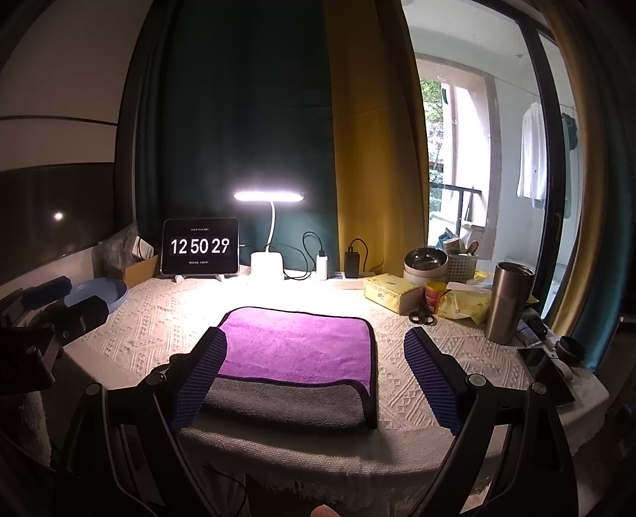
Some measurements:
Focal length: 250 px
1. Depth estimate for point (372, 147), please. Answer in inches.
About 23.7 in
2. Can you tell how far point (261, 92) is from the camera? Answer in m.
About 0.585 m
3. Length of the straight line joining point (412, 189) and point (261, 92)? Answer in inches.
About 20.4 in
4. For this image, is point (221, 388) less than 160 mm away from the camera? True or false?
False
